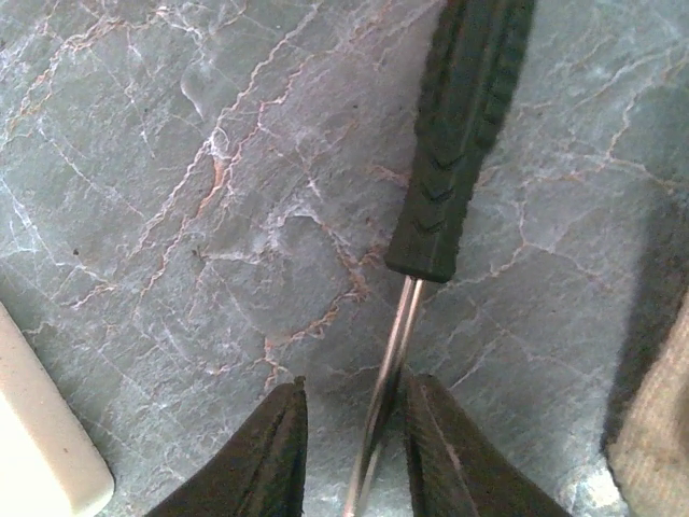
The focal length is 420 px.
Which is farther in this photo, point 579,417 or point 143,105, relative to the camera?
point 143,105

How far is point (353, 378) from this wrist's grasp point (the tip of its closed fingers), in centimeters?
0.8

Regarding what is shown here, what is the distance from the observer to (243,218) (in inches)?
4.38

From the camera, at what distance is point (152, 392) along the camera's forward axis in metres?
0.116

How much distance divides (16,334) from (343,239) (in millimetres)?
105

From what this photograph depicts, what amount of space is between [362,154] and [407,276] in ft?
0.105

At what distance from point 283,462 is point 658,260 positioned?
8.5 centimetres

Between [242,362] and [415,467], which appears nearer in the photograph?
[415,467]

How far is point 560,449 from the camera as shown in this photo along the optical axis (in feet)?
0.294

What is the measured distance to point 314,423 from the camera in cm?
10.5

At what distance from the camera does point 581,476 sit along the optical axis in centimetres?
8.8

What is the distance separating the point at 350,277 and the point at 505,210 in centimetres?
3.9

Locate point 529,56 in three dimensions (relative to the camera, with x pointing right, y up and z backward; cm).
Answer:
(4.3, 4.5, -9.4)

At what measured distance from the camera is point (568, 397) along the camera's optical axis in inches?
3.52

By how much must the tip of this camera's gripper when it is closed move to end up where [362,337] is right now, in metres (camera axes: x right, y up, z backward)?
(0.004, 0.013, -0.007)

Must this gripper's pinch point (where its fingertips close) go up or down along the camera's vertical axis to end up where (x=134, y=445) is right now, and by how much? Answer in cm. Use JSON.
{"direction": "down", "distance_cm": 2.0}

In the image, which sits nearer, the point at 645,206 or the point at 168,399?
the point at 645,206

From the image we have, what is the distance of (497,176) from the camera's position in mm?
95

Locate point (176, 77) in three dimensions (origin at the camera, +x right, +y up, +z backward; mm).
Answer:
(-47, 51, -118)

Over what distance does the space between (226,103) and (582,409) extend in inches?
4.50

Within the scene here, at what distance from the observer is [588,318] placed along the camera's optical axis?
89mm

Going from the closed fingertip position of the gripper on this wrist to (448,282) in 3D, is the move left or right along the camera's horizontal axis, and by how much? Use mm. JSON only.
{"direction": "right", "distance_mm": 24}

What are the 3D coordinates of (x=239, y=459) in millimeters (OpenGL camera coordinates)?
(-15, -30, -61)

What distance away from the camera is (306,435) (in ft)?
0.323

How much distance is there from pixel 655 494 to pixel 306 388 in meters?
0.075
